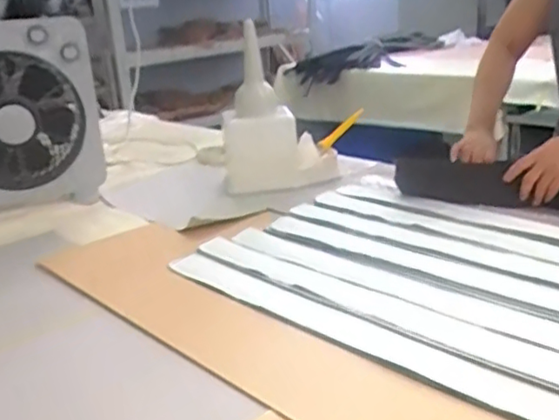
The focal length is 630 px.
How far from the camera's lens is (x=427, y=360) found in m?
0.71

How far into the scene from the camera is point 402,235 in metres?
1.01

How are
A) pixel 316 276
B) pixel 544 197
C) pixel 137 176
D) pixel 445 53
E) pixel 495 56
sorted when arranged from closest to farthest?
1. pixel 316 276
2. pixel 544 197
3. pixel 495 56
4. pixel 137 176
5. pixel 445 53

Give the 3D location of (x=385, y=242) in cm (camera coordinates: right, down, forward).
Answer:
(16.9, 5.1, 100.1)

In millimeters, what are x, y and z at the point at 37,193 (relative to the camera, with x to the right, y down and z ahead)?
(-477, -33, 1237)

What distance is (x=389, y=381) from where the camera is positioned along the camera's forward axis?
0.69 metres

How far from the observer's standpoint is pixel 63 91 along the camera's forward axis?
1177mm

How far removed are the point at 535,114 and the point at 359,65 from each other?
0.70 metres

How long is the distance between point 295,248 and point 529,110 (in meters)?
1.38

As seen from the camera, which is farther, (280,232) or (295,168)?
(295,168)

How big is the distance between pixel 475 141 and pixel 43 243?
0.78m

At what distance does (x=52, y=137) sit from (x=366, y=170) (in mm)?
649

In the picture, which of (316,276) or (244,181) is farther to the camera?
(244,181)

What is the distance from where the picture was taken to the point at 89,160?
119.2 centimetres

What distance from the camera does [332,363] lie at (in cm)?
73.3

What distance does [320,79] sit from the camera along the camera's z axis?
2.47m

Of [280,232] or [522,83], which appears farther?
[522,83]

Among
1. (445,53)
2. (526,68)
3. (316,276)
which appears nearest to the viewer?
(316,276)

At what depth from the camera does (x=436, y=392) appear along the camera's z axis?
26.41 inches

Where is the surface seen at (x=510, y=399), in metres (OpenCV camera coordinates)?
(0.236, 0.193, 0.641)

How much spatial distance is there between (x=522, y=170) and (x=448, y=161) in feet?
0.45

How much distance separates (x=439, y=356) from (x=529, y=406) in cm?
11.2

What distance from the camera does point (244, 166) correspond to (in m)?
1.29
